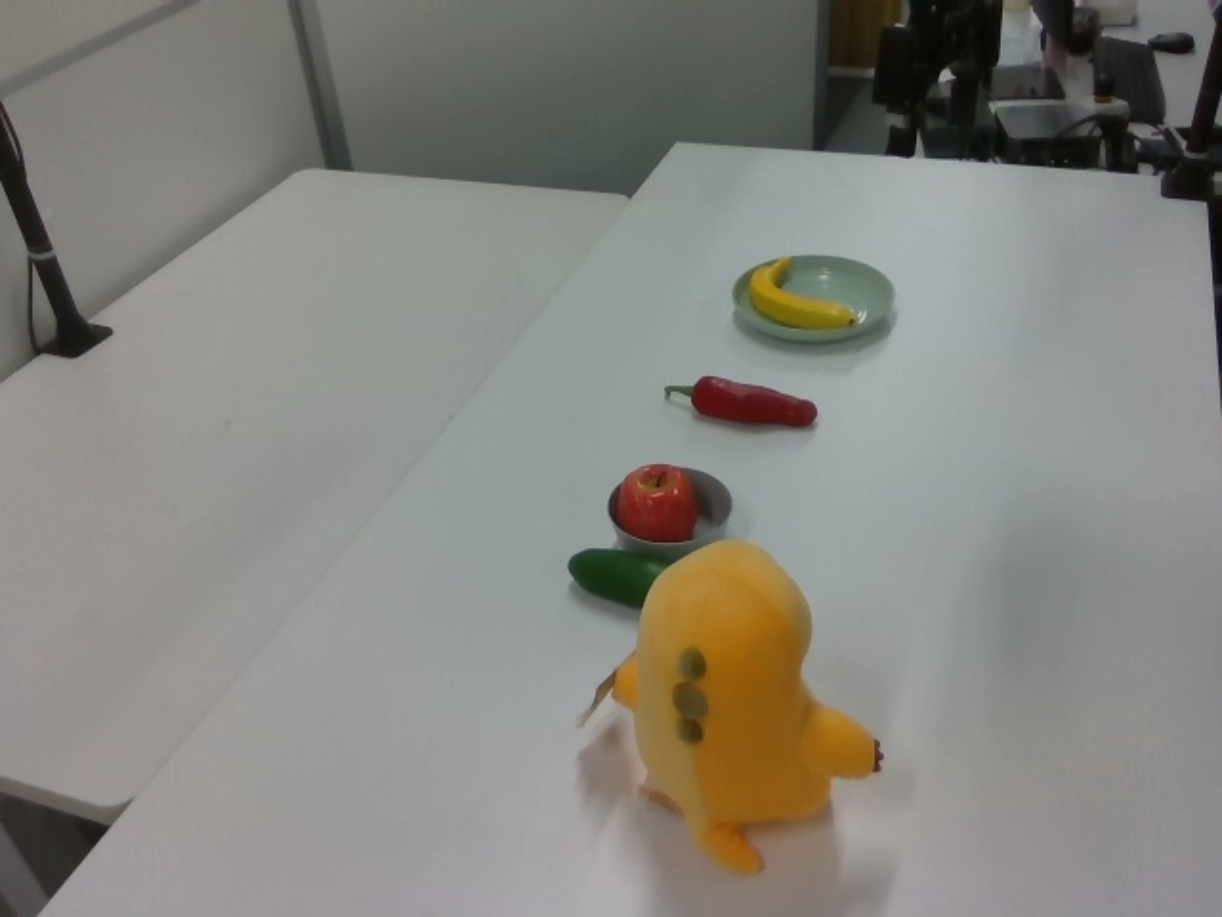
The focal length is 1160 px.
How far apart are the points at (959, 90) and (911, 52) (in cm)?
12.2
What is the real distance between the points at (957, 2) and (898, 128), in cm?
9.9
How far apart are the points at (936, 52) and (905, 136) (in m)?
0.065
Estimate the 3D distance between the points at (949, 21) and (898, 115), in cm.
7.9
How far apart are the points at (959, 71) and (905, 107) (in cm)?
10.1
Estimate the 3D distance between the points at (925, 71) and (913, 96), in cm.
2.1
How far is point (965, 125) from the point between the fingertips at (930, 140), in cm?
4.4
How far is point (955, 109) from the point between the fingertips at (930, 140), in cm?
4.6
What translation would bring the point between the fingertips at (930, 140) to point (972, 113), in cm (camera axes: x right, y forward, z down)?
3.9, 1.2, -2.6
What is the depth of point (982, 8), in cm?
94.2
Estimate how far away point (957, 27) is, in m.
0.912
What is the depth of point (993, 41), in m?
0.958
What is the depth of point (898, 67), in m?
0.880
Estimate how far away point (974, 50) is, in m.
0.932
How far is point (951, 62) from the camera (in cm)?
92.5
